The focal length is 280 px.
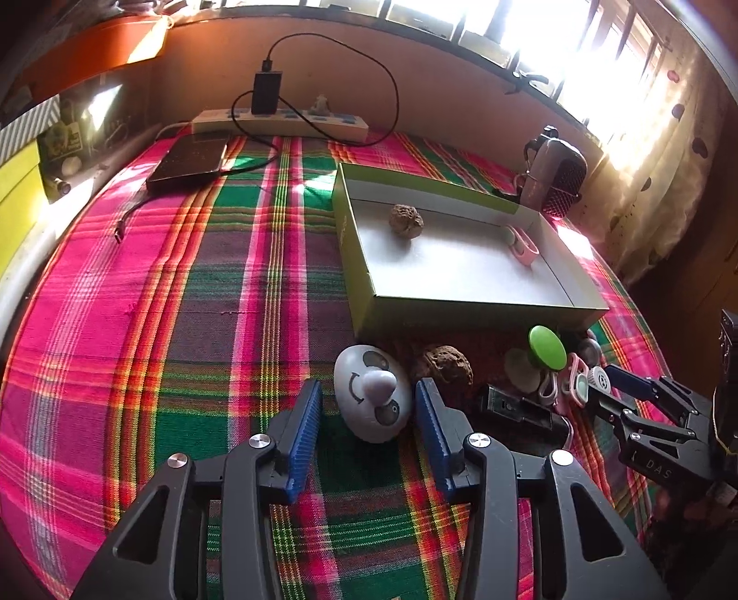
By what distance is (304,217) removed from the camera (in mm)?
208

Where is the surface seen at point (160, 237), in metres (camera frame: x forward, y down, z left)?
(0.162, -0.056, 0.153)

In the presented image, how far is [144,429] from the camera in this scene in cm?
9.2

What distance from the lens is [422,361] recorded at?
0.131 m

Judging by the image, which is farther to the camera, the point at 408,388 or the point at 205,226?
the point at 205,226

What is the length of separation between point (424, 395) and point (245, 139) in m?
0.376

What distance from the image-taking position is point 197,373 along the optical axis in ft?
0.386

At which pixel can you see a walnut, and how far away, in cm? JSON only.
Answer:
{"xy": [443, 367], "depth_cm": 12.6}

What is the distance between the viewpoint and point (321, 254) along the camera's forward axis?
18.8cm

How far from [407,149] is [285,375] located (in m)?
0.408

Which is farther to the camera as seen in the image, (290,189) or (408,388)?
(290,189)

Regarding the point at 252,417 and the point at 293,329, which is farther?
the point at 293,329

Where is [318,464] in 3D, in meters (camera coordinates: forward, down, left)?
(0.109, 0.065, 0.022)

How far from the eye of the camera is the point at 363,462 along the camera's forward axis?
11.4 cm

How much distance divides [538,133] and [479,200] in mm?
457

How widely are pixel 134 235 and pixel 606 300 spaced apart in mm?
521

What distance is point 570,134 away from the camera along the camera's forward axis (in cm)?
46.3

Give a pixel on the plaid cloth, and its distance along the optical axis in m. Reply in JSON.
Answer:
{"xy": [185, 323], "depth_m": 0.131}

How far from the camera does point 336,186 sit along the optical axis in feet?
0.681
